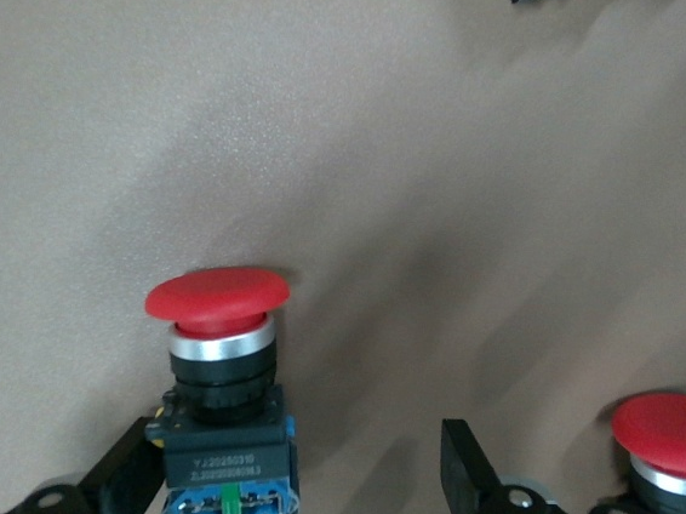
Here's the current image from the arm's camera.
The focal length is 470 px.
| the red button seen at (x=222, y=378)/the spot at pixel (x=320, y=380) farther from lens | the spot at pixel (x=320, y=380) |
| camera-to-spot at pixel (x=649, y=439) distance | 6.0 inches |
| depth reading for the spot at pixel (x=400, y=417) | 6.3 inches |
| viewer distance to the spot at pixel (x=546, y=513) | 4.0 inches |
| the spot at pixel (x=496, y=278) camera range | 6.3 inches |
| the spot at pixel (x=496, y=278)–the red button seen at (x=222, y=378) distance | 3.7 inches |
| the spot at pixel (x=546, y=513) ↔ the spot at pixel (x=320, y=380) distance | 3.0 inches |
| the spot at pixel (x=592, y=137) depth estimate | 6.2 inches |
